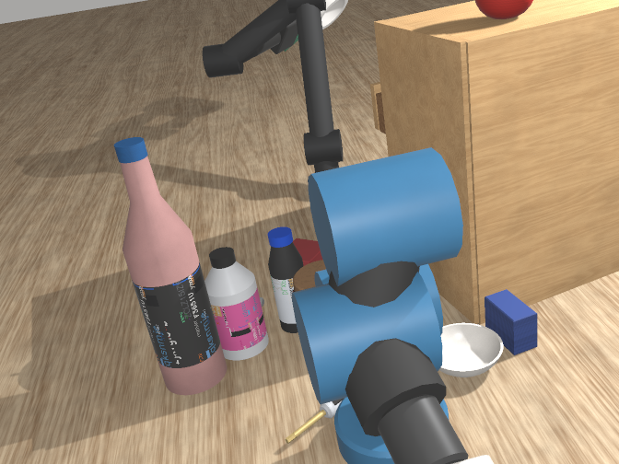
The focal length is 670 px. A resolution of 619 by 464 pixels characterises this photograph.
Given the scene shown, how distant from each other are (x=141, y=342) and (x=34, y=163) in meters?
0.977

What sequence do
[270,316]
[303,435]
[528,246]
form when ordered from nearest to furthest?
1. [303,435]
2. [528,246]
3. [270,316]

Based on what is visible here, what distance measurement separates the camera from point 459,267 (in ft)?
2.684

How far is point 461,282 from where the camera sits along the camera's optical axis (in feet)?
2.707

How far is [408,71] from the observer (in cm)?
79.4

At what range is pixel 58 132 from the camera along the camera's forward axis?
1942mm

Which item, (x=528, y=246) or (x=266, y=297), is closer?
(x=528, y=246)

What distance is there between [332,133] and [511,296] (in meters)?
0.525

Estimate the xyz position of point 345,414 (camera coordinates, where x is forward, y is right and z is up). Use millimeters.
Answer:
(668, 36, -183)

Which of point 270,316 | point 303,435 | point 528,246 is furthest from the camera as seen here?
point 270,316

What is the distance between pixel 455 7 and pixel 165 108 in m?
1.313

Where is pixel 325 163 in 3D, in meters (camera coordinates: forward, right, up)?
(1.209, 0.029, 0.124)

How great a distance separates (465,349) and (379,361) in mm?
346

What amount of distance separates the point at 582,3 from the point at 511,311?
36.8 centimetres

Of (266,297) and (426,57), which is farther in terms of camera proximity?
(266,297)

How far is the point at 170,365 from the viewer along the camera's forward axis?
2.545 feet

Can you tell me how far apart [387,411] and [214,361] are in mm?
374

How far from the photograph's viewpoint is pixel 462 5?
0.857m

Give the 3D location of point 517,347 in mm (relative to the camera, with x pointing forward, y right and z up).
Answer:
(755, 238, -132)

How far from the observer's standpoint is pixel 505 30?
691 millimetres

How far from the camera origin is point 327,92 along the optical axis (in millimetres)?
1194

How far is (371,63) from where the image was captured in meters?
2.144
